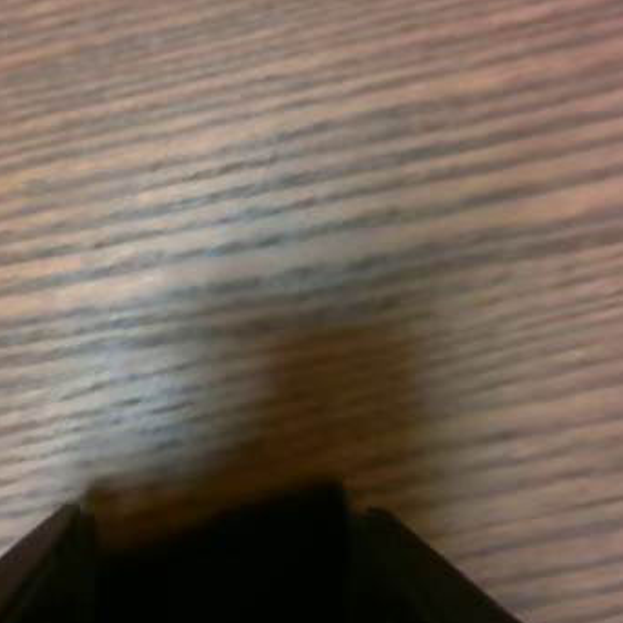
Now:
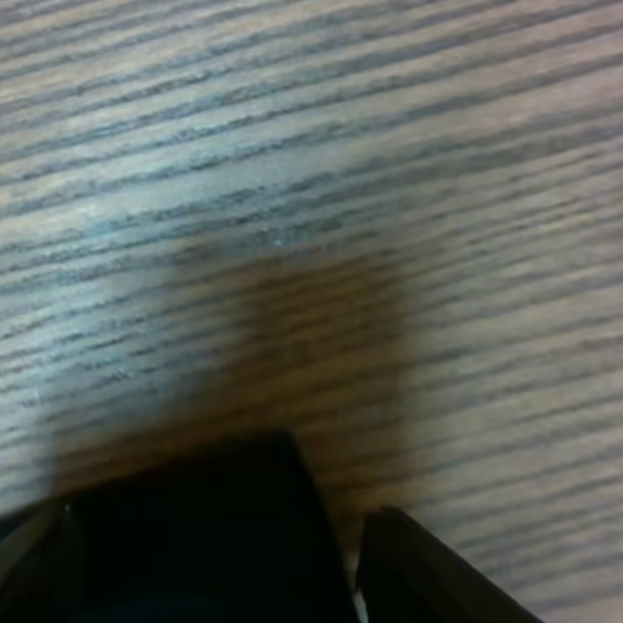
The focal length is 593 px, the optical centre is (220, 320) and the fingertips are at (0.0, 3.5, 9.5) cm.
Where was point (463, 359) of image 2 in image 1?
[517, 442]
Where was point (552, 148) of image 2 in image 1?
[606, 239]
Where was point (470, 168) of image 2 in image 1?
[525, 255]
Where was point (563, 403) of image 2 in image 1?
[621, 491]
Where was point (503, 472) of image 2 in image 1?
[559, 560]
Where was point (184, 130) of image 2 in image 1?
[251, 208]
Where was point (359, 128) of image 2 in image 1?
[417, 214]
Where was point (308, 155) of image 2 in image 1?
[368, 237]
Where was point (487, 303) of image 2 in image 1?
[540, 387]
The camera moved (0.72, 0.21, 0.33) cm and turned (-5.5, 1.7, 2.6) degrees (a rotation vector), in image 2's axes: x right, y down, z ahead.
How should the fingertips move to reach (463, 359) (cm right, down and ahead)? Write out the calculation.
Same point in image 1: (517, 442)
Lens distortion: small
With the camera's turn undone = (517, 442) rotated by (5.5, -1.7, -2.6) degrees = (495, 370)
Disparity in x = 495 - 463 = 32 px
Pixels from centre = 495 - 220 = 275 px
Depth = (focal length * move right - pixels from centre * move ahead) / disparity = (593 * 0.72 - 275 * 0.33) / 32 = (426.96 - 90.75) / 32 = 336.21 / 32 = 10.5 cm
Right of the camera = (x - centre x) * depth / focal length = (463 - 220) * 10.5 / 593 = 4.3 cm
Down from the camera = (y - centre y) * depth / focal length = (359 - 320) * 10.5 / 593 = 0.7 cm
From the fingertips = (right, down, depth) - fingertips = (4.3, 0.7, 10.5) - (0.0, 3.5, 9.5) = (4.3, -2.8, 1.0) cm
Between the fingers? no
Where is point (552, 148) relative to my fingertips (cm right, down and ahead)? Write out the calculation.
Same point in image 1: (606, 239)
Lens distortion: small
With the camera's turn undone = (606, 239) rotated by (5.5, -1.7, -2.6) degrees = (583, 165)
Disparity in x = 583 - 552 = 31 px
Pixels from centre = 583 - 220 = 363 px
Depth = (focal length * move right - pixels from centre * move ahead) / disparity = (593 * 0.72 - 363 * 0.33) / 31 = (426.96 - 119.79) / 31 = 307.17 / 31 = 9.9 cm
Right of the camera = (x - centre x) * depth / focal length = (552 - 220) * 9.9 / 593 = 5.5 cm
Down from the camera = (y - centre y) * depth / focal length = (148 - 320) * 9.9 / 593 = -2.9 cm
From the fingertips = (right, down, depth) - fingertips = (5.5, -2.9, 9.9) - (0.0, 3.5, 9.5) = (5.5, -6.4, 0.4) cm
Between the fingers? no
